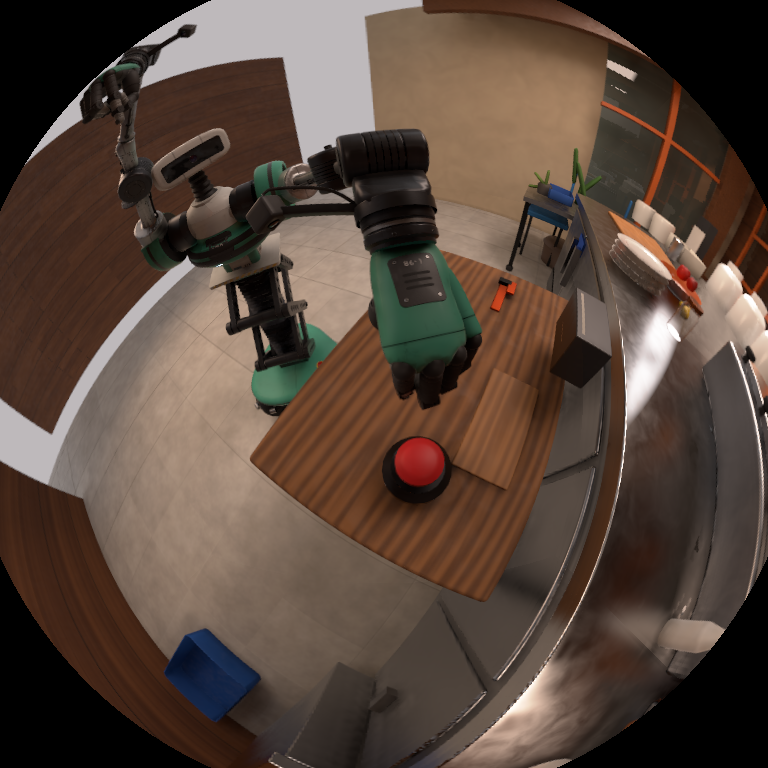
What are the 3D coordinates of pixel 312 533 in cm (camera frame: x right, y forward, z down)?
(-35.2, 106.8, 73.6)

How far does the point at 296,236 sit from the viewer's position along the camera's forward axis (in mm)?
2590

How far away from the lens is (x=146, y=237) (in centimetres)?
39.7

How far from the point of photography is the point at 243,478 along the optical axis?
1.215 meters

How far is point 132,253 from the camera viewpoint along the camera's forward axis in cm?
204.0

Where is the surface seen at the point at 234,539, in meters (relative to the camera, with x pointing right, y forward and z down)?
(-0.815, 1.033, 0.847)

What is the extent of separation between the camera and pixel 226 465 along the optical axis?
49.37 inches

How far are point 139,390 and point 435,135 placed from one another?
14.846 ft

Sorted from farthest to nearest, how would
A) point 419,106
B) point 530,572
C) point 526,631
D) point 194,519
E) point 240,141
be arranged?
point 240,141
point 419,106
point 194,519
point 530,572
point 526,631

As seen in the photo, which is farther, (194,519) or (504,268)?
(504,268)

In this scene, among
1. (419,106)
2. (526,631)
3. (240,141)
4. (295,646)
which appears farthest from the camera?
(240,141)

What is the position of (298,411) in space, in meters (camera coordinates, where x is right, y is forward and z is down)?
(-0.165, 0.469, 0.053)

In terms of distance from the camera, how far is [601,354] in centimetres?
31.1

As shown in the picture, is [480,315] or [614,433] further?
[480,315]

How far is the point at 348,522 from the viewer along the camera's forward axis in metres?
0.363

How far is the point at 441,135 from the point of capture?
2132 millimetres

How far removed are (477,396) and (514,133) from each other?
3.518m

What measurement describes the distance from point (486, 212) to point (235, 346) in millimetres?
3497

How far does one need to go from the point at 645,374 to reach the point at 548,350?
0.247m

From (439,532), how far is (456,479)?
0.304 ft

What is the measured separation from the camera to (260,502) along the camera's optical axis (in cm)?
114.7

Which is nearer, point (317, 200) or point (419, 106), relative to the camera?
point (419, 106)

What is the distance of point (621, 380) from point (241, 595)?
1.746 meters
